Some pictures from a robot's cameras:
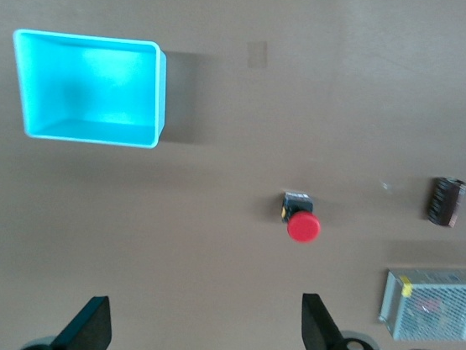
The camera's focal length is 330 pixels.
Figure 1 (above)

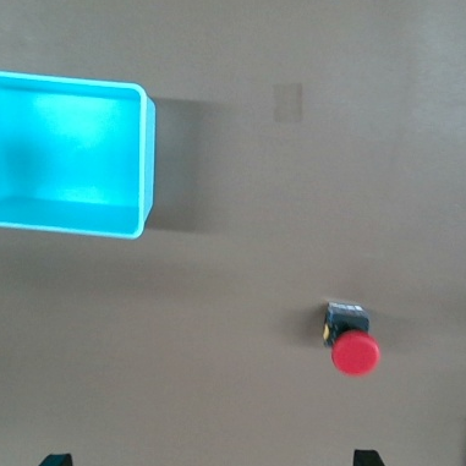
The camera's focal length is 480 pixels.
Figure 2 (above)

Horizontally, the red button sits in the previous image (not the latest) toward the right.
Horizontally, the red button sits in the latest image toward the right.
